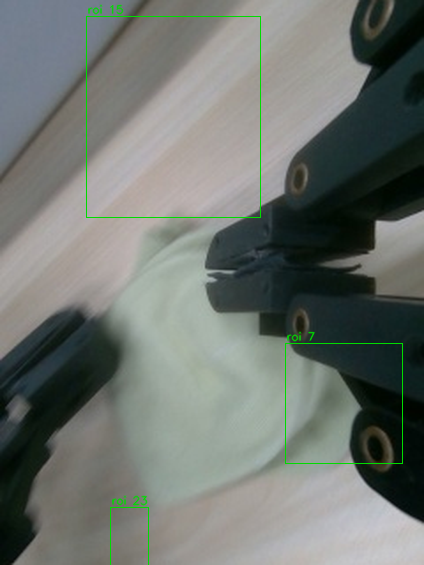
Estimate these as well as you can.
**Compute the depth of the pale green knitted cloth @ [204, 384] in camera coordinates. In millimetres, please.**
~136 millimetres

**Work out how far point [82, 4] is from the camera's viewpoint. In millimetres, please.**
~138 millimetres

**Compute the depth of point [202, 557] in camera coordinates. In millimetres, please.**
~148 millimetres

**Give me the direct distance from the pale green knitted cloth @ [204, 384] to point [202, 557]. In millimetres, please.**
~76 millimetres

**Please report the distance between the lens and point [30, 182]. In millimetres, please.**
~194 millimetres

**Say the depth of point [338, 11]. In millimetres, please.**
~124 millimetres

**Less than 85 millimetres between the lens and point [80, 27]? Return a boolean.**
False

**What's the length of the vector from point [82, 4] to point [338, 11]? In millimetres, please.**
~85 millimetres

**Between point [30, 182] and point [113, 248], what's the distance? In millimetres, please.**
~64 millimetres

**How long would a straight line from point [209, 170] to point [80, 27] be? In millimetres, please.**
~69 millimetres

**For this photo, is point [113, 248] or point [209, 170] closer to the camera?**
Point [209, 170]

